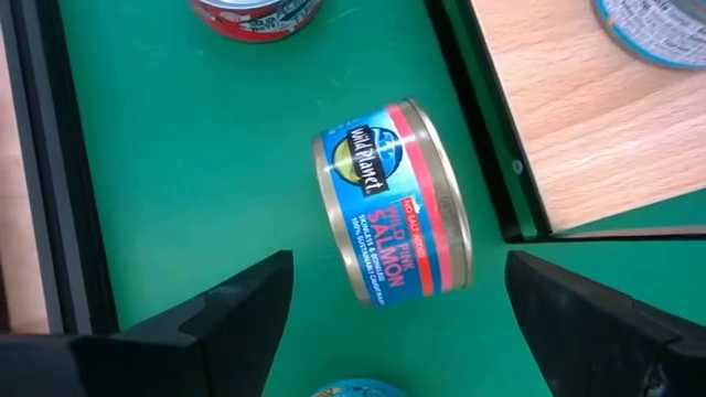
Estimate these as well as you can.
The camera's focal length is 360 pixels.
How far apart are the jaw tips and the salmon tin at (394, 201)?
Roughly 2.2 cm.
